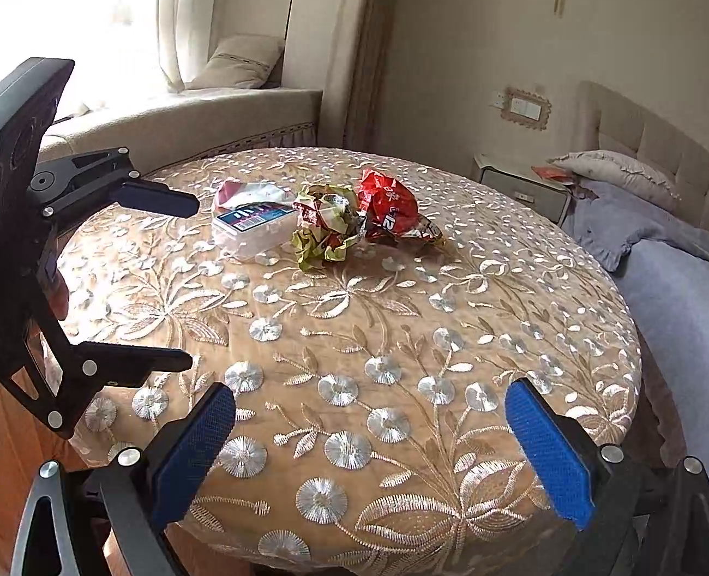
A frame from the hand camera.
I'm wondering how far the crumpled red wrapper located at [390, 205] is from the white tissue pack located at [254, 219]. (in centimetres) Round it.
about 14 cm

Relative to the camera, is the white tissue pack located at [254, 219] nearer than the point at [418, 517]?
no

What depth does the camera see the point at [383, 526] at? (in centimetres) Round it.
about 13 cm

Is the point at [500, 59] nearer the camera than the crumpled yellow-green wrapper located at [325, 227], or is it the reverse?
the crumpled yellow-green wrapper located at [325, 227]

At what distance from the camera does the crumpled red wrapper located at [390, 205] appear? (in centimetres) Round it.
about 33 cm

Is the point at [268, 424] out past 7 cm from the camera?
yes

